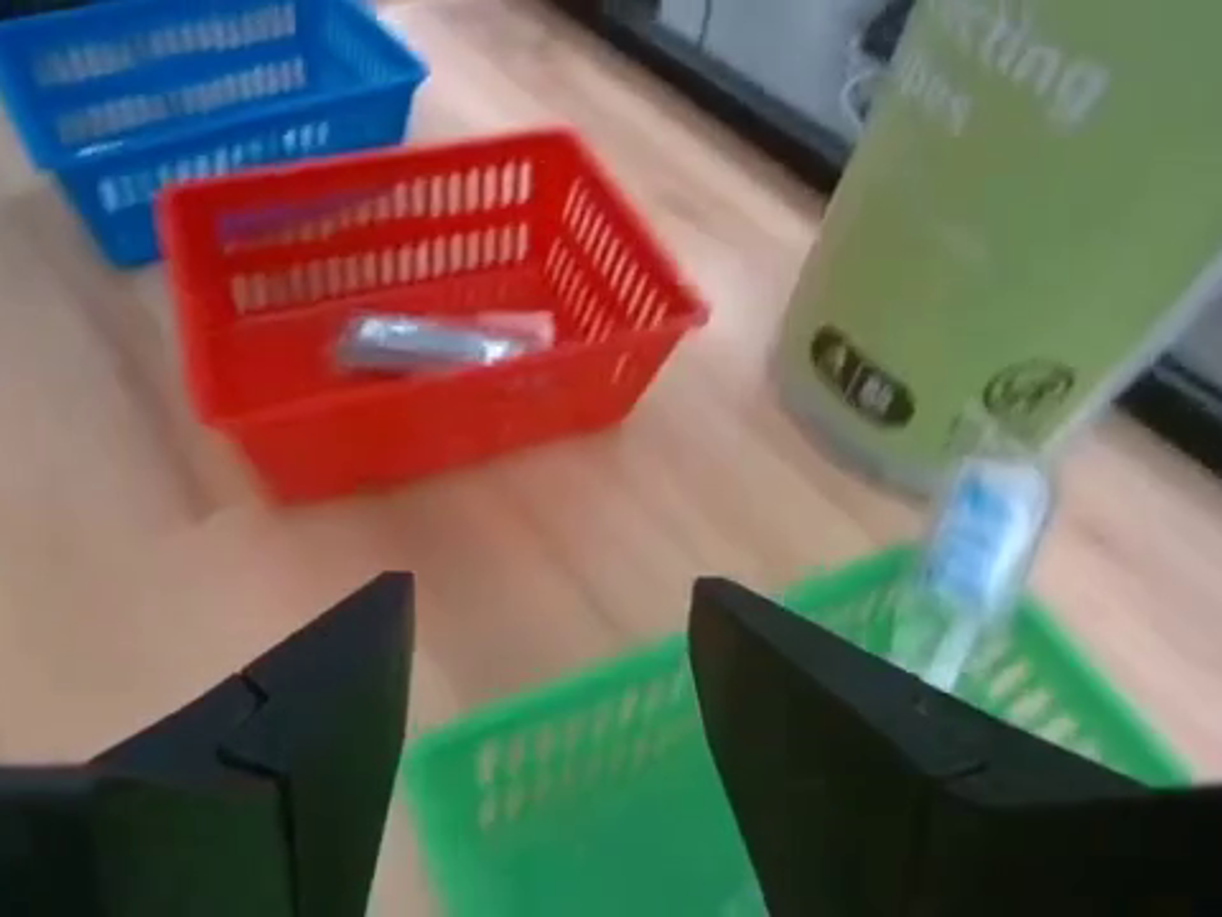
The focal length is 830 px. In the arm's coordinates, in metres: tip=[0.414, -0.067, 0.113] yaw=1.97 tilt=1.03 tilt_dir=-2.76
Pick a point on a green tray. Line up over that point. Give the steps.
Green tray: at (563, 785)
Where the gripper would land: (519, 844)
Offset right in the image ≈ 0.010 m
Offset up in the image ≈ 0.012 m
Image right, in the arm's axes = (cos(yaw), sin(yaw)) = (cos(1.97), sin(1.97)) = (-0.389, 0.921)
Image up, in the arm's axes = (-sin(yaw), cos(yaw)) = (-0.921, -0.389)
Move = offset right * image right + offset up * image up = 0.010 * (-0.389, 0.921) + 0.012 * (-0.921, -0.389) = (-0.015, 0.005) m
New position = tip + move = (0.414, -0.067) + (-0.015, 0.005) = (0.399, -0.062) m
Length of the move = sqrt((-0.015)^2 + 0.005^2) = 0.016 m
Lined up to begin with (within 0.02 m)? 0.016 < 0.02, so yes
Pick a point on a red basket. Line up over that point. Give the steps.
Red basket: at (462, 227)
Where the gripper would land: (519, 844)
Offset right in the image ≈ -0.020 m
Offset up in the image ≈ 0.216 m
Image right, in the arm's axes = (cos(yaw), sin(yaw)) = (cos(1.97), sin(1.97)) = (-0.389, 0.921)
Image up, in the arm's axes = (-sin(yaw), cos(yaw)) = (-0.921, -0.389)
Move = offset right * image right + offset up * image up = -0.020 * (-0.389, 0.921) + 0.216 * (-0.921, -0.389) = (-0.191, -0.102) m
New position = tip + move = (0.414, -0.067) + (-0.191, -0.102) = (0.223, -0.169) m
Length of the move = sqrt((-0.191)^2 + (-0.102)^2) = 0.217 m
Lined up to begin with (within 0.02 m)? 0.217 >= 0.02, so no
